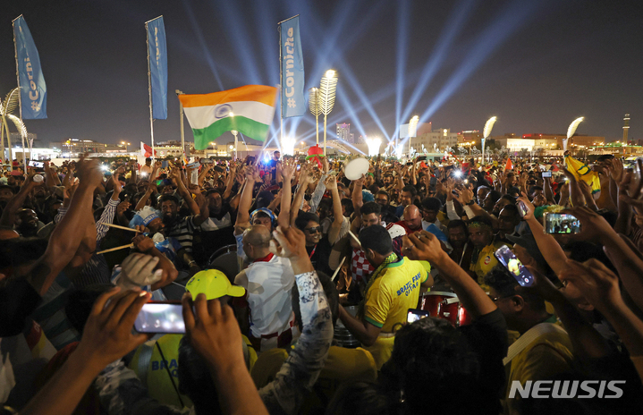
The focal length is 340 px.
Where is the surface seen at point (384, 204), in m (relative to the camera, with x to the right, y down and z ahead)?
(1.31, -0.07, 7.11)

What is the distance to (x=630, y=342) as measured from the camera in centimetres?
142

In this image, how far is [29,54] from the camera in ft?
56.0

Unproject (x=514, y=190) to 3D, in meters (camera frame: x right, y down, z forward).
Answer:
(4.54, -0.39, 8.02)

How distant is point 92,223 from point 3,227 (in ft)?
4.13

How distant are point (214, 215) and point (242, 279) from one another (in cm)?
341

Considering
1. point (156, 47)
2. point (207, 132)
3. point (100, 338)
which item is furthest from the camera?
point (156, 47)

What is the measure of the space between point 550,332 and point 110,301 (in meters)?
2.29

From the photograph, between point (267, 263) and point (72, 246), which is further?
point (267, 263)

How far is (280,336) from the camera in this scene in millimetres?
2635

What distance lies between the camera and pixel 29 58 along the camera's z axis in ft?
56.3

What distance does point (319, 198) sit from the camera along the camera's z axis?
5.71 meters

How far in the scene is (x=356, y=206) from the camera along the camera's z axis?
6301 millimetres

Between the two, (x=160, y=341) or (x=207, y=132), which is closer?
(x=160, y=341)

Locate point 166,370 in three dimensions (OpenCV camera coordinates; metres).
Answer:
(-0.90, 0.95, 1.98)

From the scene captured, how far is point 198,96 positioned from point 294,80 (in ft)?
17.1

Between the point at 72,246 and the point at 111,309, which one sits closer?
the point at 111,309

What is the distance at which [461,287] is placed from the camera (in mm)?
1952

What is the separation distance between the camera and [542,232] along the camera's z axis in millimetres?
2822

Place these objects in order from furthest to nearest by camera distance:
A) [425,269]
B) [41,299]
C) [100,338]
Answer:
[425,269], [41,299], [100,338]

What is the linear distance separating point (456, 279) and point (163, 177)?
476 inches

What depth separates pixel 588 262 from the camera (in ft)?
5.04

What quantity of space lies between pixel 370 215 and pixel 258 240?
8.09 feet
